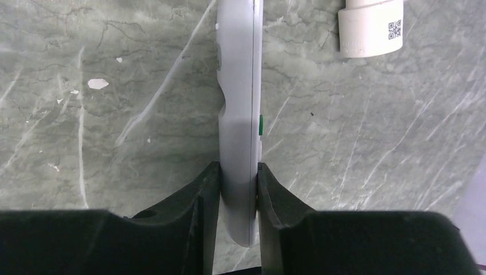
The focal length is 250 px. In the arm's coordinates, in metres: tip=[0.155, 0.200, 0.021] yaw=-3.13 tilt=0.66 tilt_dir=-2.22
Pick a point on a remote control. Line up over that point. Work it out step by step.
Remote control: pixel (238, 85)
Going straight down, the gripper lands at: (237, 167)
Gap right in the image ≈ -0.007 m
Gap up in the image ≈ 0.052 m
Image right, in the arm's axes = (cos(yaw), sin(yaw)) = (cos(-3.13), sin(-3.13)) = (-1.000, -0.012)
Image up, in the arm's axes = (-sin(yaw), cos(yaw)) = (0.012, -1.000)
Move = gap right × image right + gap up × image up = -0.007 × (-1.000, -0.012) + 0.052 × (0.012, -1.000) = (0.008, -0.052) m
Target = tip + move = (0.155, 0.200) + (0.008, -0.052) = (0.163, 0.148) m
Length of the move = √(0.008² + (-0.052)²) = 0.053 m
Lined up before the move (within 0.02 m)? 0.053 ≥ 0.02, so no
